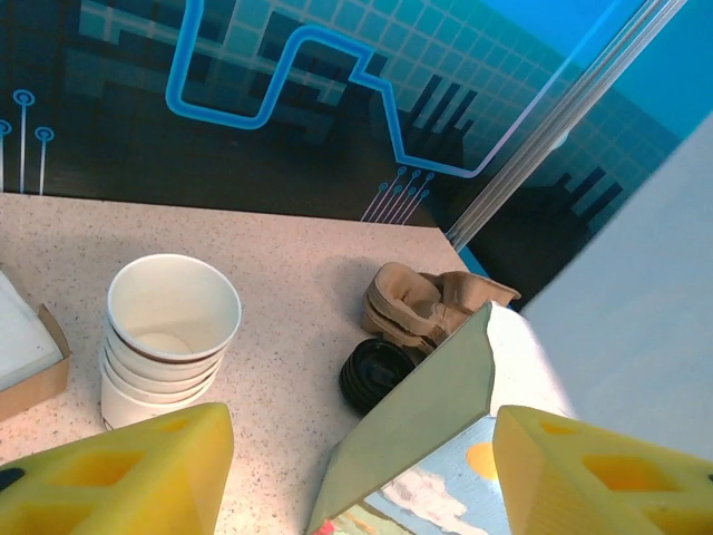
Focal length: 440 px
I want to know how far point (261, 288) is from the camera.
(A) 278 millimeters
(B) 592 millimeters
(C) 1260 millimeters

B

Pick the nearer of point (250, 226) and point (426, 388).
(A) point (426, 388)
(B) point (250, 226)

A

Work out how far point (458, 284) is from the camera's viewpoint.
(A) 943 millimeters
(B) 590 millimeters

B

